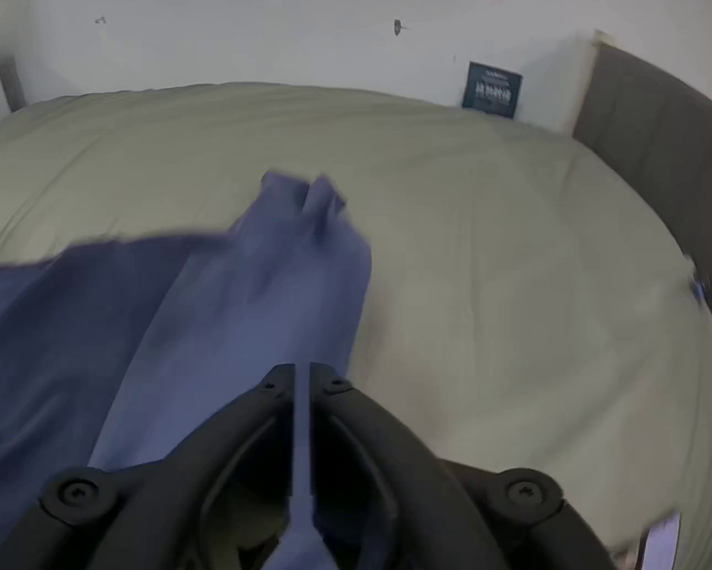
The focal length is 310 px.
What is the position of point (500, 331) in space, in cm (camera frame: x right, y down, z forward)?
(14.2, 4.8, 28.9)

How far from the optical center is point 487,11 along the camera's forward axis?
0.583m

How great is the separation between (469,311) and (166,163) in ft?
1.527

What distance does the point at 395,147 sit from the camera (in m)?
0.489

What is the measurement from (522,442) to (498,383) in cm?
5.8

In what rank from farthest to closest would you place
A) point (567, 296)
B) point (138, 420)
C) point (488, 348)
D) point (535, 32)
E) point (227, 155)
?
point (535, 32) → point (227, 155) → point (567, 296) → point (488, 348) → point (138, 420)

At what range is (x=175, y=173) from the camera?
1.251ft

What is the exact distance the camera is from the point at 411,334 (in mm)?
278

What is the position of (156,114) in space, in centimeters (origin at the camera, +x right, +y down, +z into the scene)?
(-43.1, -36.7, 51.7)

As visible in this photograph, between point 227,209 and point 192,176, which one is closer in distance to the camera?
point 227,209

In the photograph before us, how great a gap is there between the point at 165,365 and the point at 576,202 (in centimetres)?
60.6

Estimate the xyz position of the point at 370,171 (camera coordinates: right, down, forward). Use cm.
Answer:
(2.4, -16.2, 43.2)

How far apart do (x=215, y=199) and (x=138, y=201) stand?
114mm

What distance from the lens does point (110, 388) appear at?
18.5cm

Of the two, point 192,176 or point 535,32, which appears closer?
point 192,176

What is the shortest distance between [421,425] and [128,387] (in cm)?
22.5

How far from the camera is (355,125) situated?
533mm

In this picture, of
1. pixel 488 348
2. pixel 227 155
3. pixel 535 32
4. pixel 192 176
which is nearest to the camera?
pixel 488 348

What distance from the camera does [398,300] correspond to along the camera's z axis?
0.979 ft

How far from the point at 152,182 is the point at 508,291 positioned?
0.481 metres

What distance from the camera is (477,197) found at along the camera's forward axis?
420mm

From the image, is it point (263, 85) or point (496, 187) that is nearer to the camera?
point (496, 187)

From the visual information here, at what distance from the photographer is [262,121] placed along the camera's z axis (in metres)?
0.517
